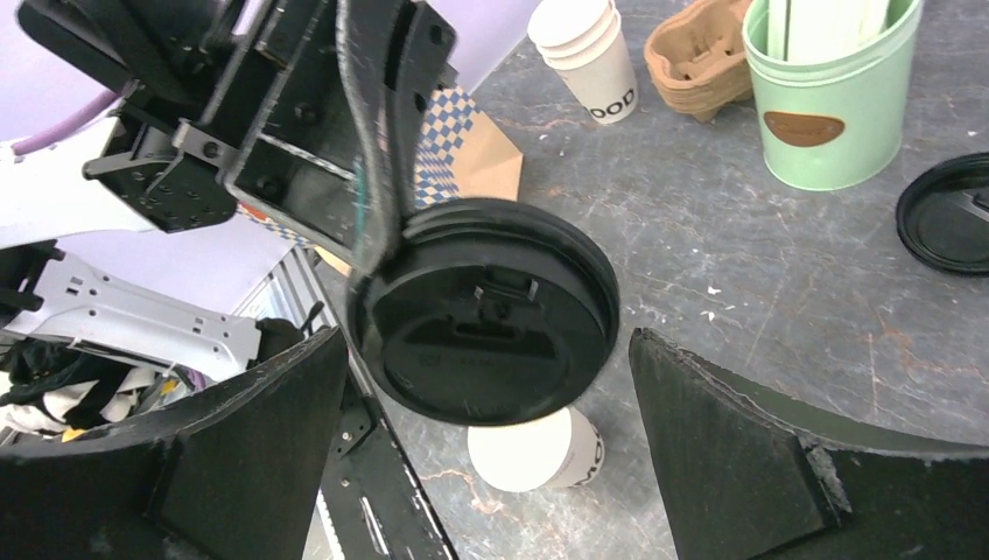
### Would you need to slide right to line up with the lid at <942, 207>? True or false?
True

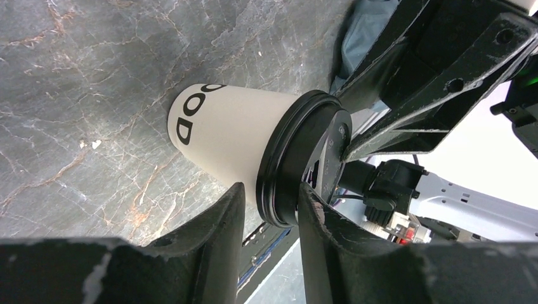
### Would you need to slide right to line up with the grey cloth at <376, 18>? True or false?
True

